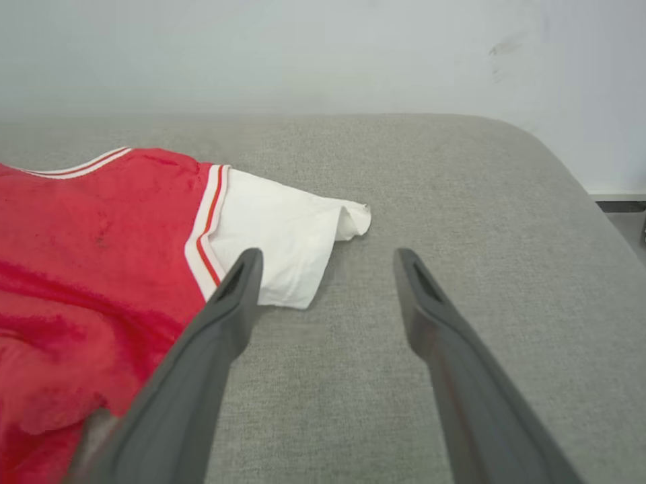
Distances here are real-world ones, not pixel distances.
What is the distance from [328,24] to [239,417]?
48.2 cm

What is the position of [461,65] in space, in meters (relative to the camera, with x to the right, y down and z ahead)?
(0.215, -0.274, 0.500)

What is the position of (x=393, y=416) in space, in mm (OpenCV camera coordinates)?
(38, 94, 176)

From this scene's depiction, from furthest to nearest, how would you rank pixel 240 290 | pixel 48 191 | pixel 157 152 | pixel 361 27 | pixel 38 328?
pixel 361 27
pixel 157 152
pixel 48 191
pixel 38 328
pixel 240 290

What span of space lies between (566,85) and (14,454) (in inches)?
30.09

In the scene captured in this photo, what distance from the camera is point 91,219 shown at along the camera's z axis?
0.229 meters

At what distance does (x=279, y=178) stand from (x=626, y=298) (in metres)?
0.284

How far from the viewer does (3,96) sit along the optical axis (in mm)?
488

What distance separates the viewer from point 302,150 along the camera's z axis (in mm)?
318

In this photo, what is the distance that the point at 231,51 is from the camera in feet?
1.523

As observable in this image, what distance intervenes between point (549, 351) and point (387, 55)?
44.8cm

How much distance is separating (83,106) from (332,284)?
541mm

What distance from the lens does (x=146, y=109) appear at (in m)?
0.519

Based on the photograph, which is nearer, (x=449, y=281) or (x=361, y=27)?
(x=449, y=281)

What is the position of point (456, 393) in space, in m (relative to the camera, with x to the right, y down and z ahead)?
(0.027, 0.031, 0.067)

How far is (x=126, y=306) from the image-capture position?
0.189 m

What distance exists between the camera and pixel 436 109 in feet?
1.808

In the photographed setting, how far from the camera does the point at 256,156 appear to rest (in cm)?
30.6

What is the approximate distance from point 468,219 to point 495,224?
0.90 inches

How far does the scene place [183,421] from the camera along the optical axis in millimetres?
61

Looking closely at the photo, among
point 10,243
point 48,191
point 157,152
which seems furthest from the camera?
point 157,152

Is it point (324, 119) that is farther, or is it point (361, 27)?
point (361, 27)

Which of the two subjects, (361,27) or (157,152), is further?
(361,27)
